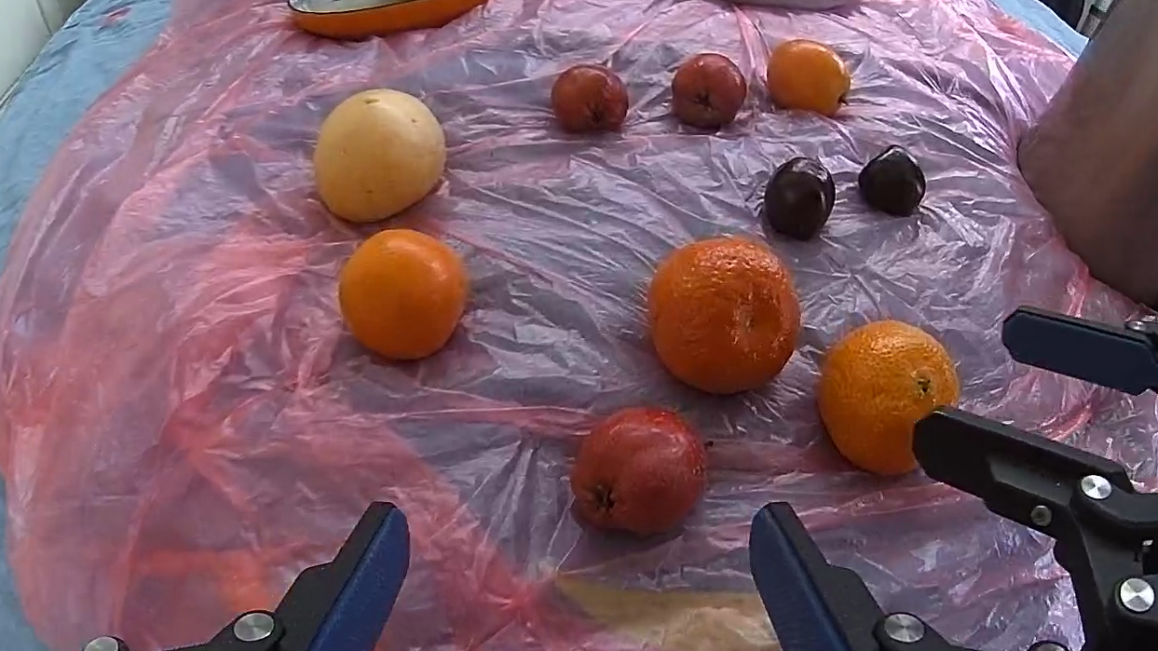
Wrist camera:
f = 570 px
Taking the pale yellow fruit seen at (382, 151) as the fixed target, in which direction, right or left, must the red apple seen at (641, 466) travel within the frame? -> Left.
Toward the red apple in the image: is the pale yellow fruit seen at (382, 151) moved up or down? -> Down.
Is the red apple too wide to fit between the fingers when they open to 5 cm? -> No.
